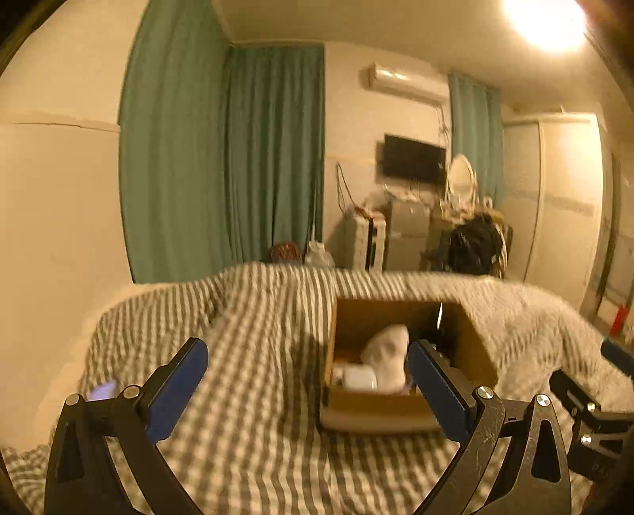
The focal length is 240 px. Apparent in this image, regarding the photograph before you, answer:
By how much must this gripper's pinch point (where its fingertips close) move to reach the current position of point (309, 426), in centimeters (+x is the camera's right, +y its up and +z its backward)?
(0.2, -15.5, -12.3)

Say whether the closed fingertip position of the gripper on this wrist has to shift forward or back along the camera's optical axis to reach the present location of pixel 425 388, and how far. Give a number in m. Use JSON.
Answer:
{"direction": "back", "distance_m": 0.046}

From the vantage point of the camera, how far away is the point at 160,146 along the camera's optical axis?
2.853 ft

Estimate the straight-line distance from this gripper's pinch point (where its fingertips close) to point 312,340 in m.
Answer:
0.28

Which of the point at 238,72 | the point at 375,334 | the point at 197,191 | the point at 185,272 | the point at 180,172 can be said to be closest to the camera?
the point at 375,334

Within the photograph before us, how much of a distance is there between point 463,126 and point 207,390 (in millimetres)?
3037

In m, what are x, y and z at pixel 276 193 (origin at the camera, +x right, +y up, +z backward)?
(-0.292, 0.729, -2.209)

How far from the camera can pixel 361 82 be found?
6.038 feet

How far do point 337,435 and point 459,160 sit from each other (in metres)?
2.77

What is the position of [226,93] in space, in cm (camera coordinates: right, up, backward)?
(-73.9, 161.9, -170.5)

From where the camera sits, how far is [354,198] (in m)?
2.21

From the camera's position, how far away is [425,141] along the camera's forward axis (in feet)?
6.69

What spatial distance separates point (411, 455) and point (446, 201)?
2469mm

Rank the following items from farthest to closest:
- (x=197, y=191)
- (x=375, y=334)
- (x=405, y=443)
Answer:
(x=197, y=191) > (x=375, y=334) > (x=405, y=443)

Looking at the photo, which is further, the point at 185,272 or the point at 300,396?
the point at 185,272

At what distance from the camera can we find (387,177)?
2148mm

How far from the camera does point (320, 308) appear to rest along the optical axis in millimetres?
479

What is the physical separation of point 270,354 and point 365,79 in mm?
2601

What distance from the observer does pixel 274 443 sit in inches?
8.28

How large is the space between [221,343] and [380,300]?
0.804ft

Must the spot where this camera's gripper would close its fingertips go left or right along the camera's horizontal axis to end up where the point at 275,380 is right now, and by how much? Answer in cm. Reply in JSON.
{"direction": "left", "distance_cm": 4.2}

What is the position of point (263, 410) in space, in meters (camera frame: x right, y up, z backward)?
(-0.050, -0.156, -0.237)

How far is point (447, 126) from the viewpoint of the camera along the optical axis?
1.99 metres

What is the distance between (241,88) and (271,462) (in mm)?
2556

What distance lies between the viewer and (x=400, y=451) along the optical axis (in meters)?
0.23

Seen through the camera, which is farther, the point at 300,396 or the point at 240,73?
the point at 240,73

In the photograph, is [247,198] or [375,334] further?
[247,198]
